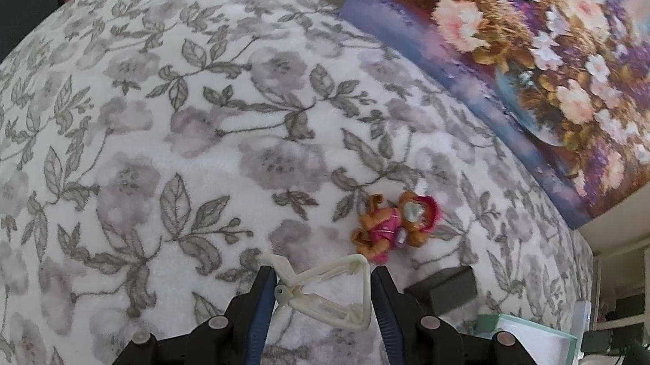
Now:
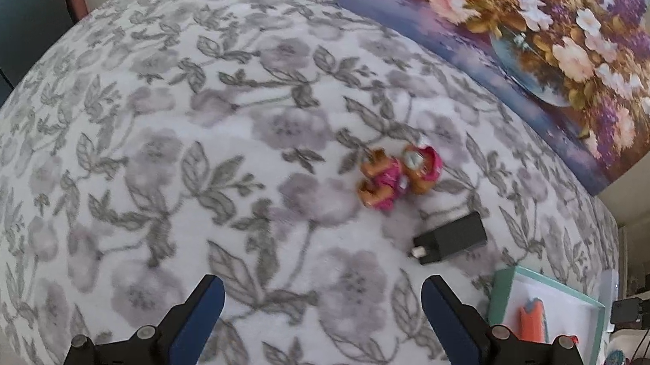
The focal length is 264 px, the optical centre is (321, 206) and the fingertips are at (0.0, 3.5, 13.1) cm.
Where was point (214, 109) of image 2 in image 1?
[197, 134]
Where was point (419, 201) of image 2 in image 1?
[412, 250]
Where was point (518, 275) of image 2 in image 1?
[499, 318]
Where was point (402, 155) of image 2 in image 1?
[400, 203]
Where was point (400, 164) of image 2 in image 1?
[399, 215]
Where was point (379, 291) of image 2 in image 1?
[368, 342]
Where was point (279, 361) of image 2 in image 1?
out of view
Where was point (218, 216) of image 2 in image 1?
[202, 266]
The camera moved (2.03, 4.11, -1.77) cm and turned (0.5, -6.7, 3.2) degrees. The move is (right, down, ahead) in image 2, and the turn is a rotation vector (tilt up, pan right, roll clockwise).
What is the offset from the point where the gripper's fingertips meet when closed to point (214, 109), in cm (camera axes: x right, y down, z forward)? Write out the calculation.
In image 1: (197, 134)
Lens distortion: too large to triangulate
Estimated depth ≈ 23.5 cm
Right of the camera ≈ -10.6 cm
Down from the camera ≈ -9.6 cm
Offset = (right, down, depth) - fingertips = (-10.6, -9.6, 23.5) - (0.0, 3.5, 13.1) = (-10.6, -13.1, 10.4) cm
If I closed now, would that point be between the fingertips? no
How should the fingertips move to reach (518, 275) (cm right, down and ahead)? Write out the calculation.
In image 1: (499, 318)
Lens distortion: too large to triangulate
Estimated depth ≈ 21.4 cm
Right of the camera ≈ 20.8 cm
Down from the camera ≈ 7.3 cm
Offset = (right, down, depth) - fingertips = (20.8, 7.3, 21.4) - (0.0, 3.5, 13.1) = (20.8, 3.8, 8.3) cm
If I closed now, would that point be between the fingertips? no
